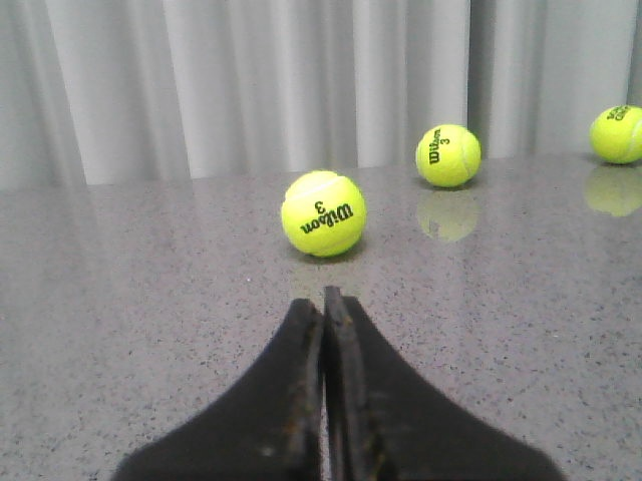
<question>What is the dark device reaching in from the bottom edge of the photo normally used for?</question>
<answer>Gripping and picking up objects</answer>
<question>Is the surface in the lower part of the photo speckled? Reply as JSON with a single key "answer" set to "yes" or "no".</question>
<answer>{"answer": "yes"}</answer>
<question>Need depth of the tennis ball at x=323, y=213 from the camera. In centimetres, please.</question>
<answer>36.3 cm.</answer>
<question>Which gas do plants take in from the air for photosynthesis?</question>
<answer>Carbon dioxide</answer>
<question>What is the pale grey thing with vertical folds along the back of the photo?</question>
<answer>A curtain</answer>
